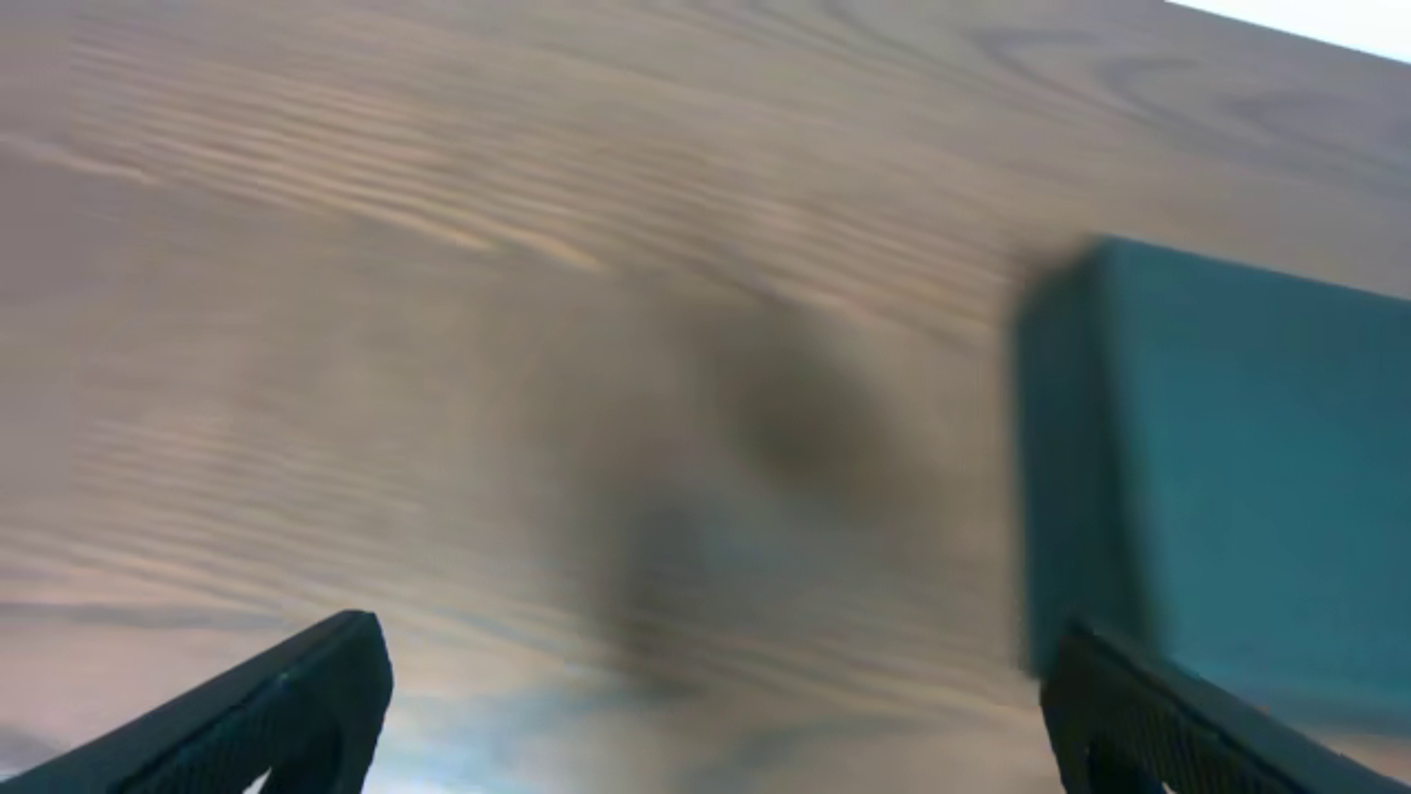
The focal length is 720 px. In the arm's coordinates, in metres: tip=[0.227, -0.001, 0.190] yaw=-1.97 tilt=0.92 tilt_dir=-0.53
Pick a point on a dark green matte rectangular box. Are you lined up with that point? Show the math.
Dark green matte rectangular box: pixel (1218, 371)
Where the gripper would land, going straight down: (616, 711)
Error right in the picture: about 0.225 m
Error up in the picture: about 0.124 m
Picture right, in the arm's axes = (cos(yaw), sin(yaw)) = (cos(-1.97), sin(-1.97)) = (-0.389, -0.921)
Picture up, in the arm's axes = (-sin(yaw), cos(yaw)) = (0.921, -0.389)
Move = error right * picture right + error up * picture up = 0.225 * (-0.389, -0.921) + 0.124 * (0.921, -0.389) = (0.027, -0.255) m
Goal = tip + move = (0.227, -0.001) + (0.027, -0.255) = (0.254, -0.256) m
Distance to move = sqrt(0.027^2 + (-0.255)^2) = 0.256 m
Lined up (within 0.02 m)? 0.256 >= 0.02, so no
